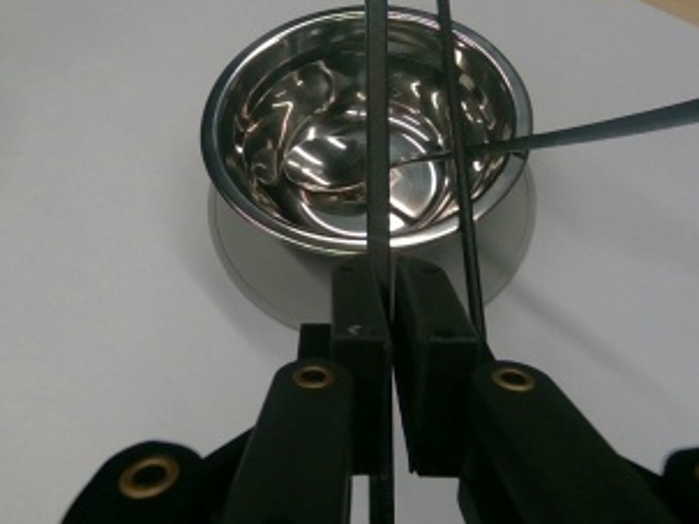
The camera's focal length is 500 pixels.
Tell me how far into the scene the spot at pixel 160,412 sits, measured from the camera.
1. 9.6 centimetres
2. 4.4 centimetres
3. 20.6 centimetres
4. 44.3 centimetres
3. 20.6 centimetres
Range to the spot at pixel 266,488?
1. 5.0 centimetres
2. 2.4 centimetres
1. 5.0 centimetres
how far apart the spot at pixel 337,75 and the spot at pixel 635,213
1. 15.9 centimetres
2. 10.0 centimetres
1. 15.9 centimetres
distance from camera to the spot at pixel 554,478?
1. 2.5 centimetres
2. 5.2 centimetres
2. 5.2 centimetres
